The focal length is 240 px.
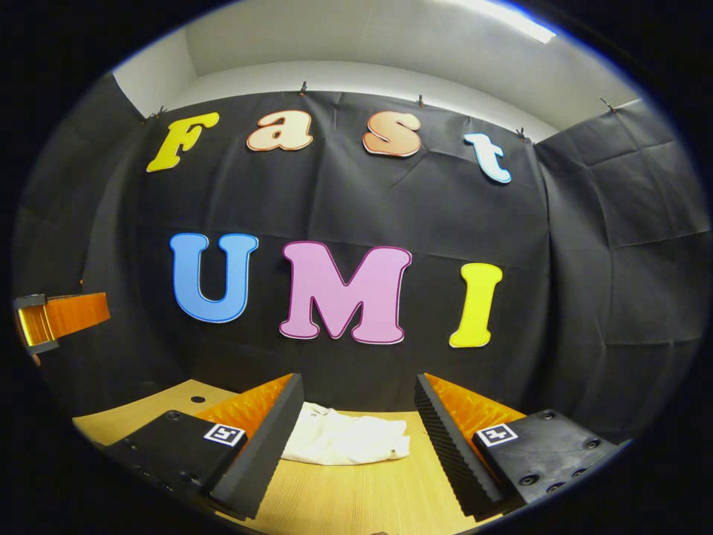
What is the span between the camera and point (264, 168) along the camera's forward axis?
0.661 meters

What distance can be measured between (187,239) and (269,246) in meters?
0.283

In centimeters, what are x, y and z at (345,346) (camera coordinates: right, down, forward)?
(-3.2, 26.1, 65.5)

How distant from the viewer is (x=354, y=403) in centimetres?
66.8

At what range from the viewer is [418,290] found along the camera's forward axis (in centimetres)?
67.5

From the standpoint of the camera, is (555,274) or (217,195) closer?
(217,195)

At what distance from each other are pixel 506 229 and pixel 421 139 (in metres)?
0.484

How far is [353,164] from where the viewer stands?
69.1cm

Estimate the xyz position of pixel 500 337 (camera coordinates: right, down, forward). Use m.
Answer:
(0.513, 0.279, 0.694)

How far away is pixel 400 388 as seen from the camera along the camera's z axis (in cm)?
66.8

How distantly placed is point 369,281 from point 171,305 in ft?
2.127

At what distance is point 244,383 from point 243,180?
2.485 feet

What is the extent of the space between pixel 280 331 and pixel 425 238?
532mm

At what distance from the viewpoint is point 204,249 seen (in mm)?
617

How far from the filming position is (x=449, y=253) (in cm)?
69.2

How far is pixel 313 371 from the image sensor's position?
0.655 m

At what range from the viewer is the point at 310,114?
27.45 inches

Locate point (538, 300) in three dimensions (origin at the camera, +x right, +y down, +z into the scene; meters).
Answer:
(0.707, 0.140, 0.715)

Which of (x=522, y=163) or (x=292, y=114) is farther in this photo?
(x=522, y=163)

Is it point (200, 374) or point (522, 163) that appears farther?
point (522, 163)

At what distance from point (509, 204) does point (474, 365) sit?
68.0 centimetres
